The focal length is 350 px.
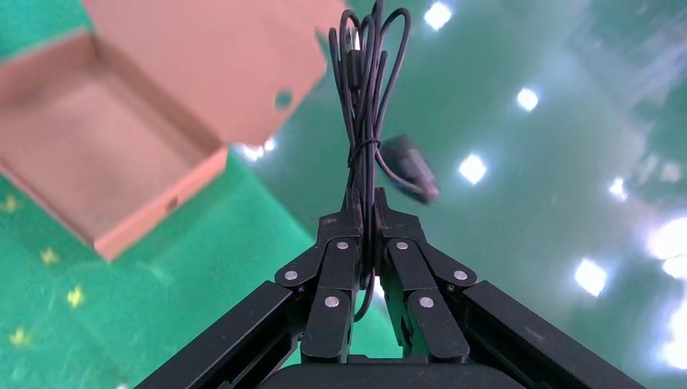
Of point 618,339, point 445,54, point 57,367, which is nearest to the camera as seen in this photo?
point 57,367

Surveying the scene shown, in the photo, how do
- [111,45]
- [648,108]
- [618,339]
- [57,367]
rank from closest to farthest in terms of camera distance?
1. [57,367]
2. [111,45]
3. [618,339]
4. [648,108]

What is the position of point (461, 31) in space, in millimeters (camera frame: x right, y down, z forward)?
(287, -416, 874)

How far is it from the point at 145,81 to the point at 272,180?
0.683ft

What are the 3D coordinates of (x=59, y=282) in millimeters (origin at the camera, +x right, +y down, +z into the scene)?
(-293, 86, 357)

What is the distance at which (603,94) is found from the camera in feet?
3.266

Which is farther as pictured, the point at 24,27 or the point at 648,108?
the point at 648,108

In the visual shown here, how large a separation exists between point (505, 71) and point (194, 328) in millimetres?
861

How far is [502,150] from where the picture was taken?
2.369ft

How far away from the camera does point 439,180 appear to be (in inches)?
24.45

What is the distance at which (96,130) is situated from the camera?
437mm

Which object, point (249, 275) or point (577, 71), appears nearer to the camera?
point (249, 275)

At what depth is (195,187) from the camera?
0.437 meters

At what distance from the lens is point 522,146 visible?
0.754 metres

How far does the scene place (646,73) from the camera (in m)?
1.172

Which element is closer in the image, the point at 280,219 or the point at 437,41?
the point at 280,219

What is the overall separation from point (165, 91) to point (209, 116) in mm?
66

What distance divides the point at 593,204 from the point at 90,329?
894 mm

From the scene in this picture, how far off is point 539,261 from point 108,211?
66.1 centimetres

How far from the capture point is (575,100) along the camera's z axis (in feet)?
3.035

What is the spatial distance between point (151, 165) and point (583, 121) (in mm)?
974

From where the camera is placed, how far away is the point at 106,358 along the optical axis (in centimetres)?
34.4

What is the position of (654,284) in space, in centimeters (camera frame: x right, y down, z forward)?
(62.7, 17.4, 71.2)
